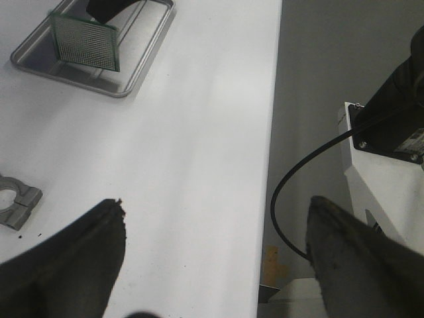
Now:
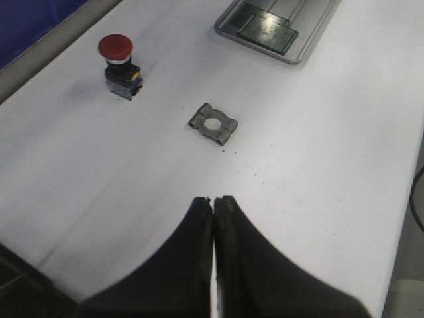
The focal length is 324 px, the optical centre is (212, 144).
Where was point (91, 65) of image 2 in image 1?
out of view
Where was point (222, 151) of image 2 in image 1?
[19, 237]
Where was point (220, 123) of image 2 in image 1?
[15, 195]
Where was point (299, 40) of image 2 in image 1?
[127, 68]
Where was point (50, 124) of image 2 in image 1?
out of view
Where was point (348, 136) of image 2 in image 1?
[191, 177]
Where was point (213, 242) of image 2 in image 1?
on the gripper
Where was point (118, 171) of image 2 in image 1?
out of view
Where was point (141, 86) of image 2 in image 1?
out of view
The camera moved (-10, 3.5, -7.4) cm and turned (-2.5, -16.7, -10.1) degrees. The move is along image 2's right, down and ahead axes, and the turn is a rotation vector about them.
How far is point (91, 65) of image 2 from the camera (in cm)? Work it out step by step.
Same point in image 1: out of view, so can't triangulate
Estimated depth ≈ 45.2 cm
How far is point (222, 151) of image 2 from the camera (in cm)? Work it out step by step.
Same point in image 1: (19, 237)
Lens distortion: small
With the camera's turn undone = (19, 237) rotated by (2.5, 16.7, 10.1) degrees = (122, 189)
Parallax in x = 122 − 222 = -100 px
Pixels from centre = 122 − 212 = -90 px
Depth = (focal length × move right − pixels from centre × move ahead) ÷ parallax = (324 × (-10) − (-90) × (-7.4)) ÷ (-100) = (-3240 − 666) ÷ (-100) = -3906 ÷ (-100) = 39.1 cm
